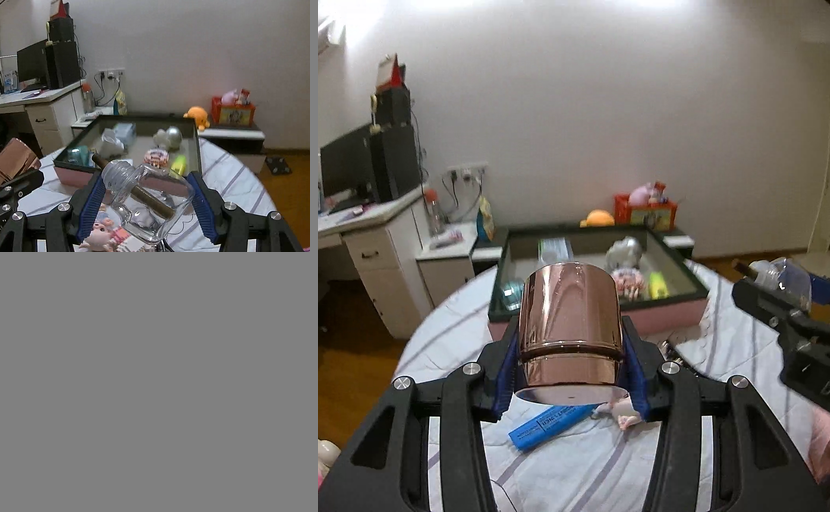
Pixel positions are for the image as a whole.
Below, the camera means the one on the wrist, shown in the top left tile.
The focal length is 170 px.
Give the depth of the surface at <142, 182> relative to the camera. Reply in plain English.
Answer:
10.3cm.
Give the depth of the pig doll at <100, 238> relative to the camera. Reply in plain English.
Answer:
17.2cm.
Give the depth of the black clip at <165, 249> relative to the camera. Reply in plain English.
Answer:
17.7cm.
